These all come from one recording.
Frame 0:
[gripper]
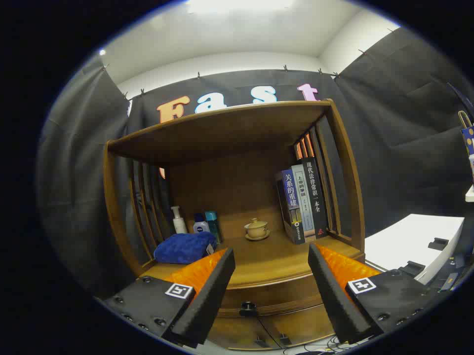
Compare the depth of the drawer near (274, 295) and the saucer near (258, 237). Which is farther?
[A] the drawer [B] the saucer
B
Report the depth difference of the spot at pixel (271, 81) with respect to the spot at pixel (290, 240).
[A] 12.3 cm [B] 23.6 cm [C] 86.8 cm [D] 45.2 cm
D
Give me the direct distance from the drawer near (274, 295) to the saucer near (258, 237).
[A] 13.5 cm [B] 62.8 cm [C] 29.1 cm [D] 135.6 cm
C
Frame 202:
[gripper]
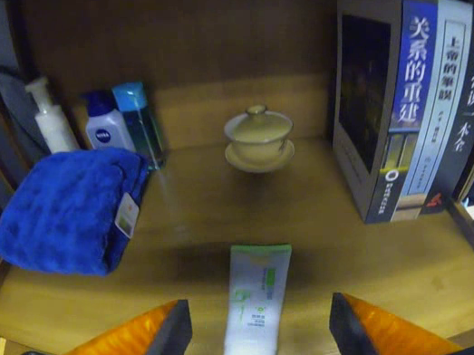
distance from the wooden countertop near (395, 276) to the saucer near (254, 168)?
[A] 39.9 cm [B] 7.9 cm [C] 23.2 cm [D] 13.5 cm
C
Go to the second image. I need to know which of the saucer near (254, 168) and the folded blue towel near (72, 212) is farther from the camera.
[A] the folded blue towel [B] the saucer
B
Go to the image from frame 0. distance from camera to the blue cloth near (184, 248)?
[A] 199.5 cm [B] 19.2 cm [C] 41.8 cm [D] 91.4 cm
C
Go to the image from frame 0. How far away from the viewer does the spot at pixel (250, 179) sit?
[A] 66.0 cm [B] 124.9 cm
A
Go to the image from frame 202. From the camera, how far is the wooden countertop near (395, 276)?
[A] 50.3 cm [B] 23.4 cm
B
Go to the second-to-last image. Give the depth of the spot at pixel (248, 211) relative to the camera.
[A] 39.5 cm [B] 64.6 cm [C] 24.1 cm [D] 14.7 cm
B
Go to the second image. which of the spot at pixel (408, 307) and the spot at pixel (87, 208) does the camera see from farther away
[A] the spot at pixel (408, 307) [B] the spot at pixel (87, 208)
B
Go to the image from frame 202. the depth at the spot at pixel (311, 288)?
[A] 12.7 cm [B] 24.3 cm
B
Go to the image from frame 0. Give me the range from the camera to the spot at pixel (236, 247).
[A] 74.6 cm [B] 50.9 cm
B
